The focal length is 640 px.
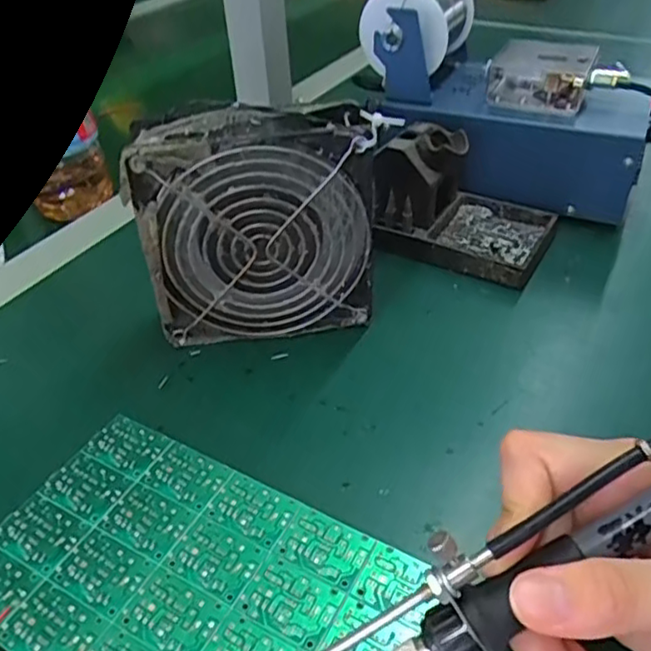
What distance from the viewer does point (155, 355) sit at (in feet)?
1.171

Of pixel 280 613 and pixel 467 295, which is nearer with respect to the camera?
pixel 280 613

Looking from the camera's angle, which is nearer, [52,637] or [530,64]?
[52,637]

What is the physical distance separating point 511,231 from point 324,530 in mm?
270

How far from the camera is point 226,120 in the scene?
31.6 centimetres

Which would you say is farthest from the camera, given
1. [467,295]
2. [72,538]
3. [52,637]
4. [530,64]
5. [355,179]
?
[530,64]

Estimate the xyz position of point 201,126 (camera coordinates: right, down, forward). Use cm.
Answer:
(-6.1, -9.8, 31.5)

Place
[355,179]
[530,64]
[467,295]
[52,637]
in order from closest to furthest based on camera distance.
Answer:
[52,637] → [355,179] → [467,295] → [530,64]

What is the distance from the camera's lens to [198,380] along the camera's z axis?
346mm

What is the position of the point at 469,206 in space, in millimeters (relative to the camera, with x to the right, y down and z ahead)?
(105, -87, 463)

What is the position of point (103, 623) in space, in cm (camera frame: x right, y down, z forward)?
(-8.1, 10.9, 23.2)

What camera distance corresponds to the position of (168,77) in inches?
26.65

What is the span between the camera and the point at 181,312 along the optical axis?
0.353 metres

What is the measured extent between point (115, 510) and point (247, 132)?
0.181 m

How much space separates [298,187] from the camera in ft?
1.028

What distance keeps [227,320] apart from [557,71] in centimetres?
29.3

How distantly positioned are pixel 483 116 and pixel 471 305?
14.4 cm

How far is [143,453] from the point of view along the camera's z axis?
0.291 m

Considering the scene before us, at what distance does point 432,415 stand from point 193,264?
0.479ft

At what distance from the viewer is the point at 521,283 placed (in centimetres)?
39.7

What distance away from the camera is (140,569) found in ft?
0.813

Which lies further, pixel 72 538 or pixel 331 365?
pixel 331 365

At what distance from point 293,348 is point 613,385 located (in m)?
0.177
